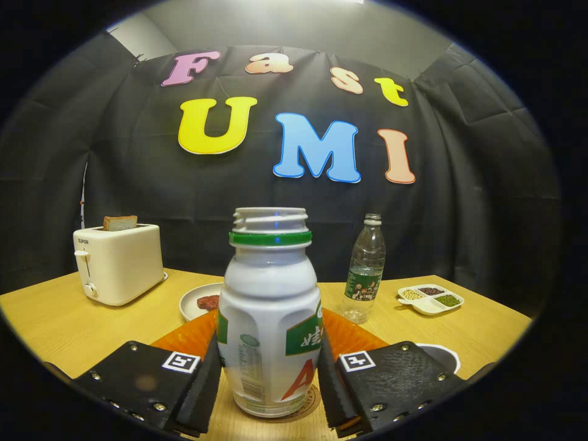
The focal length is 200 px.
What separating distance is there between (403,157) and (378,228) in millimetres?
648

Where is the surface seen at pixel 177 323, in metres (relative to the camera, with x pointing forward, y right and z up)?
(0.228, -0.173, -0.180)

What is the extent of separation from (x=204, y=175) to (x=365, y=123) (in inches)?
26.98

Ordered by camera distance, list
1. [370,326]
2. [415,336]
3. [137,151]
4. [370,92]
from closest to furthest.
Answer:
[415,336] < [370,326] < [137,151] < [370,92]

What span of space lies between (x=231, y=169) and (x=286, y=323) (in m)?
0.64

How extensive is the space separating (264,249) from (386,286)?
0.53 metres

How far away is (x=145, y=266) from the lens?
315 mm

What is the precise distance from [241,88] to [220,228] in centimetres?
65.5

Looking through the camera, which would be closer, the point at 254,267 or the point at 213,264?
the point at 254,267

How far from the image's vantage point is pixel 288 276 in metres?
0.08

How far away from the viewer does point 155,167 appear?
0.57 metres

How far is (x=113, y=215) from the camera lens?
531 mm

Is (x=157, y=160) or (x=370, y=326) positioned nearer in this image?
(x=370, y=326)

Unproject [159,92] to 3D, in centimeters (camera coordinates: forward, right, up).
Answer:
(55.3, -56.2, 66.7)

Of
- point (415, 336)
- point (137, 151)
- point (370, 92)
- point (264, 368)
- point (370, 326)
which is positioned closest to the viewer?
point (264, 368)

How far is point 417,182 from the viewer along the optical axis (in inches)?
30.13

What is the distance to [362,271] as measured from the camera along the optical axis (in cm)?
29.7

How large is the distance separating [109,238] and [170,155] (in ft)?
1.62

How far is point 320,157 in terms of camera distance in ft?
2.25

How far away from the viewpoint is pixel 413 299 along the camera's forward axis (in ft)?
1.15

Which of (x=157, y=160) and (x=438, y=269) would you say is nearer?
(x=157, y=160)

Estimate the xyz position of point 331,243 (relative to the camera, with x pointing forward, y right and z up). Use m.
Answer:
(0.694, 0.133, -0.091)

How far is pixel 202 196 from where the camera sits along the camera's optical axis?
2.004 ft
